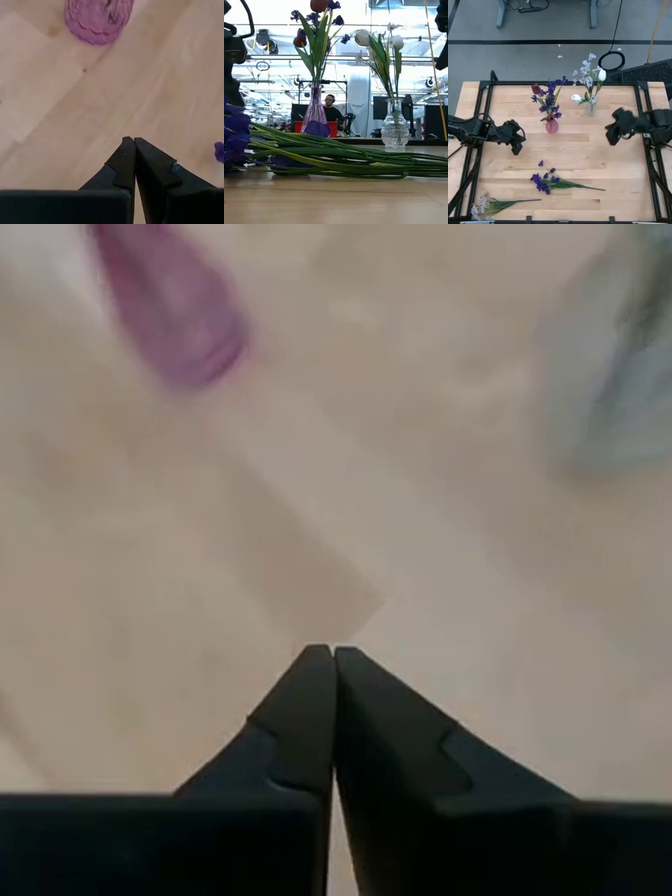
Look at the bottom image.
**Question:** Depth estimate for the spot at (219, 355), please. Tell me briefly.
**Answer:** About 13.7 in from the camera.

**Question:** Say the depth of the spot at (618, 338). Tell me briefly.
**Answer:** I'd estimate 12.4 in.

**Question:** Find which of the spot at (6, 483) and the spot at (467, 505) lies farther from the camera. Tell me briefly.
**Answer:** That's the spot at (6, 483).

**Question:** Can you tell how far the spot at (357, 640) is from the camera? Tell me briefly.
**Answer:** The camera is 11.1 in from the spot at (357, 640).

